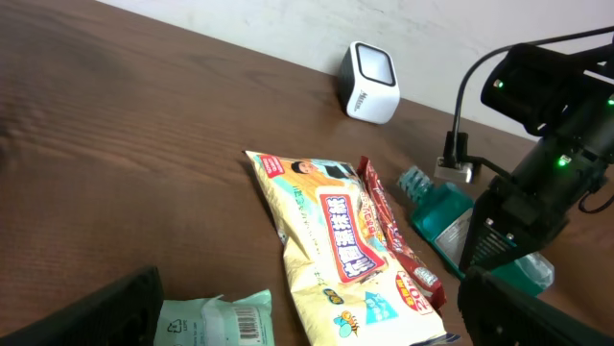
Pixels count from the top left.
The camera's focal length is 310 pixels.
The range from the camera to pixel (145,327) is 3 inches.
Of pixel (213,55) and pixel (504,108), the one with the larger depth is pixel (213,55).
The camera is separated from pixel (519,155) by 27 inches.
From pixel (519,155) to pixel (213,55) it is 26 inches.
